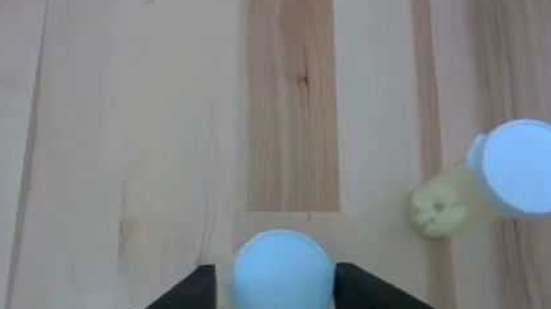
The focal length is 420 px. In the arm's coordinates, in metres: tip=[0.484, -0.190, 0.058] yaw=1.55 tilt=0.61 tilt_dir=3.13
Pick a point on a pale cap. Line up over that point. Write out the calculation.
Pale cap: pixel (281, 281)
Where the gripper would land: (275, 283)
Error right in the picture: about 0.001 m
Error up in the picture: about 0.001 m
Picture right, in the arm's axes = (cos(yaw), sin(yaw)) = (cos(1.55), sin(1.55)) = (0.021, 1.000)
Picture up, in the arm's axes = (-sin(yaw), cos(yaw)) = (-1.000, 0.021)
Move = error right * picture right + error up * picture up = 0.001 * (0.021, 1.000) + 0.001 * (-1.000, 0.021) = (-0.001, 0.001) m
Target = tip + move = (0.484, -0.190) + (-0.001, 0.001) = (0.483, -0.189) m
Length of the move = sqrt((-0.001)^2 + 0.001^2) = 0.001 m
Lined up before moving (within 0.02 m)? 0.001 < 0.02, so yes
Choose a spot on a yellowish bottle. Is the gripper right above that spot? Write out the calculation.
Yellowish bottle: pixel (504, 179)
Where the gripper would land: (275, 283)
Error right in the picture: about 0.061 m
Error up in the picture: about 0.027 m
Picture right, in the arm's axes = (cos(yaw), sin(yaw)) = (cos(1.55), sin(1.55)) = (0.021, 1.000)
Picture up, in the arm's axes = (-sin(yaw), cos(yaw)) = (-1.000, 0.021)
Move = error right * picture right + error up * picture up = 0.061 * (0.021, 1.000) + 0.027 * (-1.000, 0.021) = (-0.026, 0.062) m
Target = tip + move = (0.484, -0.190) + (-0.026, 0.062) = (0.458, -0.128) m
Length of the move = sqrt((-0.026)^2 + 0.062^2) = 0.067 m
Lined up (within 0.02 m)? 0.067 >= 0.02, so no
